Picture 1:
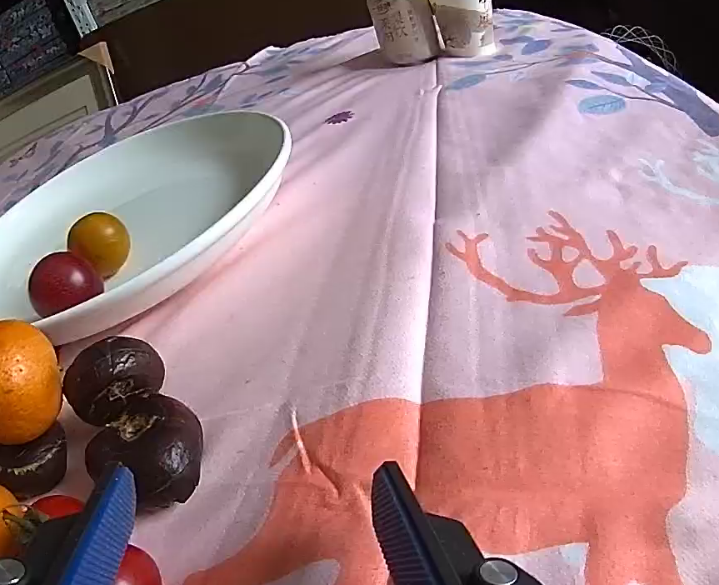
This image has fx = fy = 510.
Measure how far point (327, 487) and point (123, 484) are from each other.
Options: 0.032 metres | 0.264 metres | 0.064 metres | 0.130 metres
0.064 metres
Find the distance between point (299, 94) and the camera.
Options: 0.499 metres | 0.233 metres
0.499 metres
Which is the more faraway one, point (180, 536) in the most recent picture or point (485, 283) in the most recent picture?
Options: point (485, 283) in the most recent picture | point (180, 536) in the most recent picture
point (485, 283) in the most recent picture
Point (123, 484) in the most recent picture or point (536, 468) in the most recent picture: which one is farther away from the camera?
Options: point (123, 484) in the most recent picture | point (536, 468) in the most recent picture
point (536, 468) in the most recent picture
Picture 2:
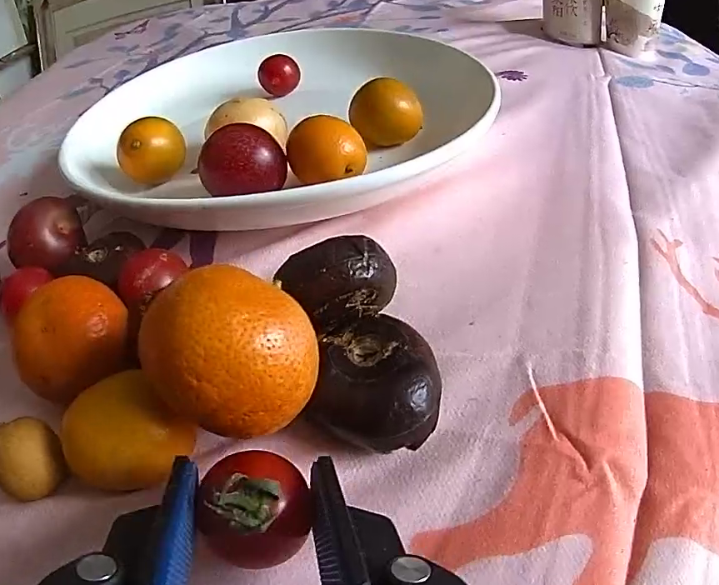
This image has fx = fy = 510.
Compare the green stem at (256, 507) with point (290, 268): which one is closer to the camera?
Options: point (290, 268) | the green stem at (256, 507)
the green stem at (256, 507)
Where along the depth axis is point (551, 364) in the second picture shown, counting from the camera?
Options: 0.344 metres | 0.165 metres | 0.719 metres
0.165 metres
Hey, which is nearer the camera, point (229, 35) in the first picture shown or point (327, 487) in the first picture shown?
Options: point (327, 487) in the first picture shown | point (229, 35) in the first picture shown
point (327, 487) in the first picture shown
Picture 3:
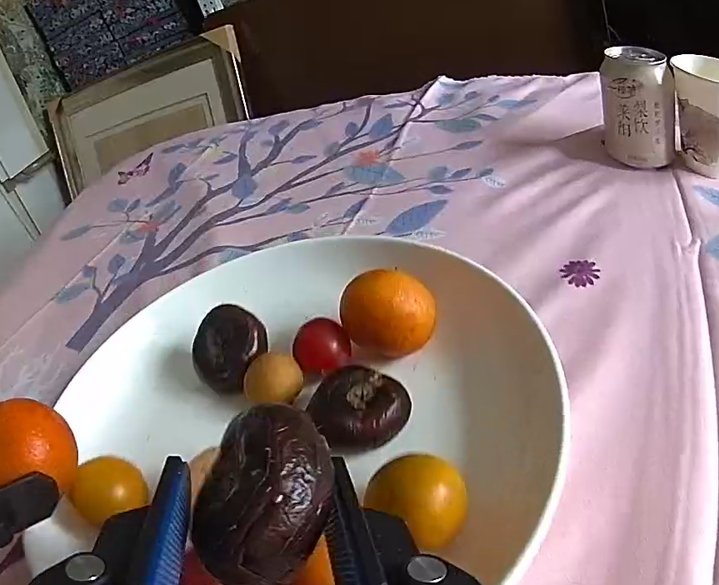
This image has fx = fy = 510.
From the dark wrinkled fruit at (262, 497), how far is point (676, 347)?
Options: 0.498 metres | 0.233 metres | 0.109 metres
0.233 metres
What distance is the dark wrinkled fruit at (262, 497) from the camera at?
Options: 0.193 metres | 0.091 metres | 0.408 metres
0.091 metres
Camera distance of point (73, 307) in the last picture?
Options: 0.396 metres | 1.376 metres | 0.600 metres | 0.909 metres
0.396 metres
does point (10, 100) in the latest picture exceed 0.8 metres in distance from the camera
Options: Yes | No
Yes
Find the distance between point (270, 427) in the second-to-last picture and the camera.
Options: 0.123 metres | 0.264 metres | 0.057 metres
0.123 metres
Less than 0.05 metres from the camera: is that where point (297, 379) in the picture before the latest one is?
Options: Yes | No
No
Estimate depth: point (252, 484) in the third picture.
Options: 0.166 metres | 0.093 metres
0.093 metres
